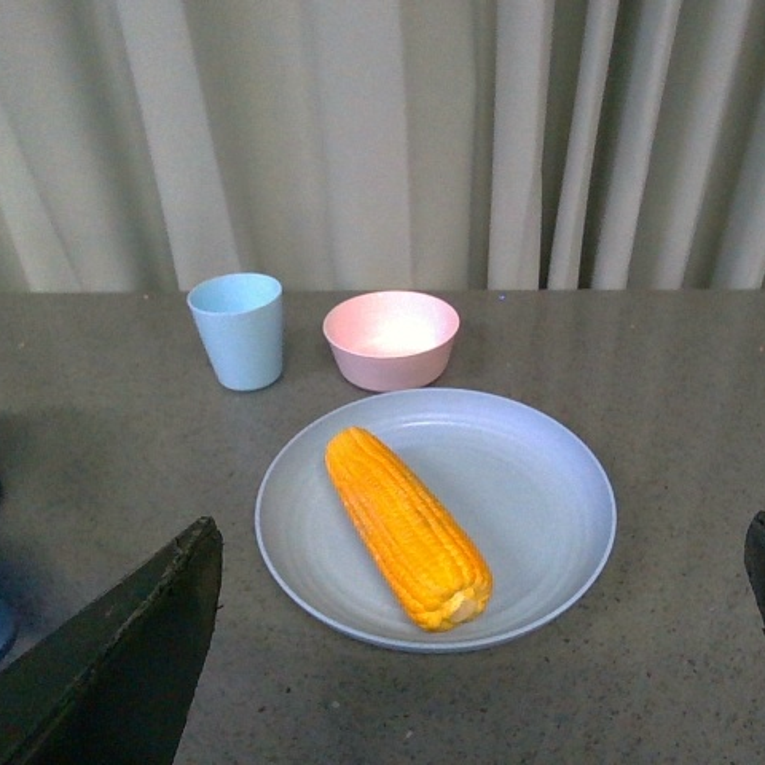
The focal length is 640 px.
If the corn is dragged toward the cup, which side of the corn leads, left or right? left
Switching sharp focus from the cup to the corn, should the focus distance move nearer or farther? nearer
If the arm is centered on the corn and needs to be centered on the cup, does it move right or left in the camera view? left
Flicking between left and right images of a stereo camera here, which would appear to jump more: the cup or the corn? the corn
